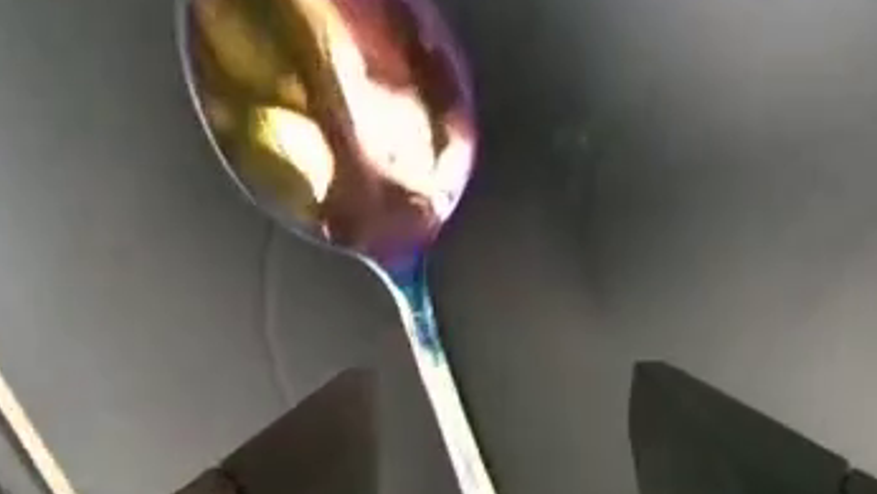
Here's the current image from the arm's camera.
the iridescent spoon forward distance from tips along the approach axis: 2.5 cm
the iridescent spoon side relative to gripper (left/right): left
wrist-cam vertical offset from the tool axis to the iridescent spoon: 4.0 cm up
